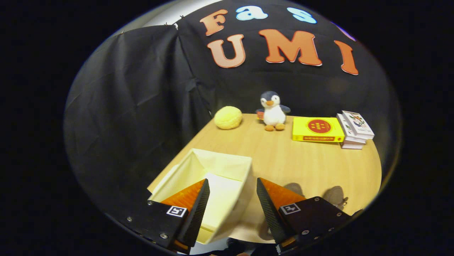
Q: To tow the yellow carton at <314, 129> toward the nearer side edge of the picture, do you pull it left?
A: no
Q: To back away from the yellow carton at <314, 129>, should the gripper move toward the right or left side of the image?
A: left
